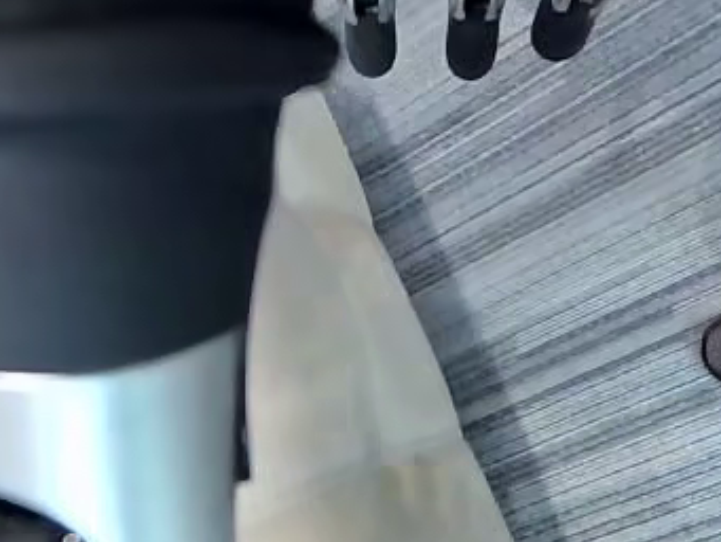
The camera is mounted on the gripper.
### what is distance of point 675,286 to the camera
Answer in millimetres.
529

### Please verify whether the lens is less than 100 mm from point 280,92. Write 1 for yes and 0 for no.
1

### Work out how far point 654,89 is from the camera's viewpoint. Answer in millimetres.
550

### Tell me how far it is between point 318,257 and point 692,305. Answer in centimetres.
31.3

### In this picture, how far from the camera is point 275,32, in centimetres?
5.8

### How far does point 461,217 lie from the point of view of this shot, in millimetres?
618

